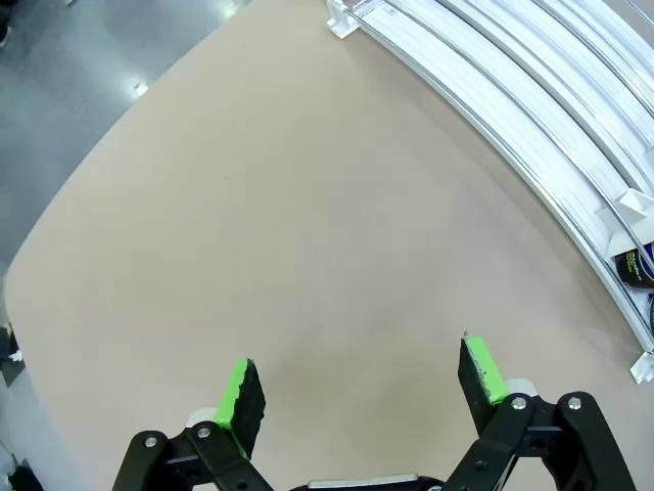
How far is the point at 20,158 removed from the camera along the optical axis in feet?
5.361

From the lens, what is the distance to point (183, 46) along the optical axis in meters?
1.420

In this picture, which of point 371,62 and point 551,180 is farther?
point 371,62

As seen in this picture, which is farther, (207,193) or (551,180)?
(207,193)

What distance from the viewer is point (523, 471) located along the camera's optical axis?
206mm

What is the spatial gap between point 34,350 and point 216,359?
0.829 ft

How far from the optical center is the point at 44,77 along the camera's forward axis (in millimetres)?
1694

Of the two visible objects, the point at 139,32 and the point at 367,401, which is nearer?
the point at 367,401

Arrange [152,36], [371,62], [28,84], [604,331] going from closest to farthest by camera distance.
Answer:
[604,331]
[371,62]
[152,36]
[28,84]

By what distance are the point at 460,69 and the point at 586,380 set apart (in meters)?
0.243

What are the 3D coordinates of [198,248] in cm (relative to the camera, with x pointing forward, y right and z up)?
(27.5, -9.8, 0.2)

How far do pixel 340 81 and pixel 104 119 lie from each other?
66.03 inches

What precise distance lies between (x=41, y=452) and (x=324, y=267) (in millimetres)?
2140

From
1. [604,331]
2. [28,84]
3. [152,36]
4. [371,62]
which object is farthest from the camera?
[28,84]

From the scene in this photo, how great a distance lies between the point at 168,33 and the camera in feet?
4.792

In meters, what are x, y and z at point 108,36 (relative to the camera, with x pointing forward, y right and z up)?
(1.576, -1.219, 1.198)

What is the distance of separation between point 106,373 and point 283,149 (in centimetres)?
25.3

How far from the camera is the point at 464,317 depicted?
0.229 metres

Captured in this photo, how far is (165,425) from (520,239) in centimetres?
31.0

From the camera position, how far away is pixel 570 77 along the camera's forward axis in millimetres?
222

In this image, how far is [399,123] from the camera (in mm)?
252

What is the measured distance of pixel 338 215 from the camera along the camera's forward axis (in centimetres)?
25.4

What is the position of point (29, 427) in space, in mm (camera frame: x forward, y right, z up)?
(1342, -1586, -944)
